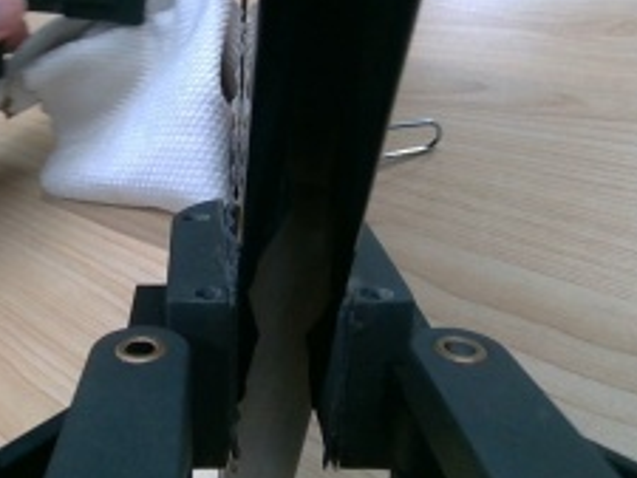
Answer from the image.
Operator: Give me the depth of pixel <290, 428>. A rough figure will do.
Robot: Roughly 9 centimetres.
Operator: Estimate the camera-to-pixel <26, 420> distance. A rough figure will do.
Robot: Roughly 20 centimetres.
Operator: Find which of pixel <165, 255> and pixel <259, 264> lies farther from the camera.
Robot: Pixel <165, 255>.
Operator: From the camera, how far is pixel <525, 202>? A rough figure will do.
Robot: Roughly 23 centimetres.
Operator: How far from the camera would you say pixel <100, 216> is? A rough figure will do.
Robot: Roughly 27 centimetres.
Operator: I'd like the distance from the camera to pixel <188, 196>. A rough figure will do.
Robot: Roughly 25 centimetres.
